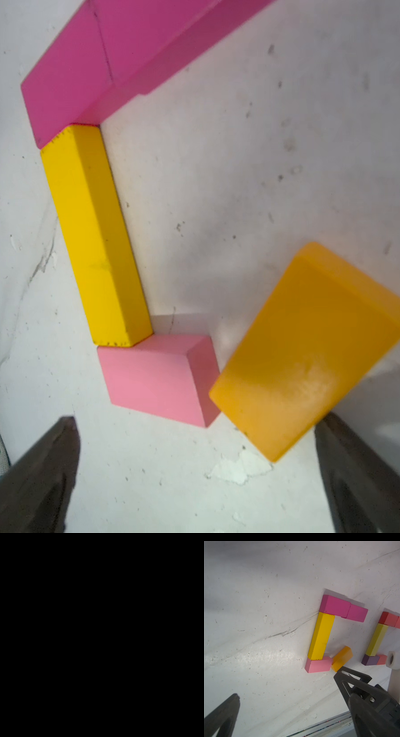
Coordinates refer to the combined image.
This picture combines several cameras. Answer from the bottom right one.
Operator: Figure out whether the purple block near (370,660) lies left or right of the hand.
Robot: right
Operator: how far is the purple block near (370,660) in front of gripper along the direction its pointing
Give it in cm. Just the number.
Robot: 19.5
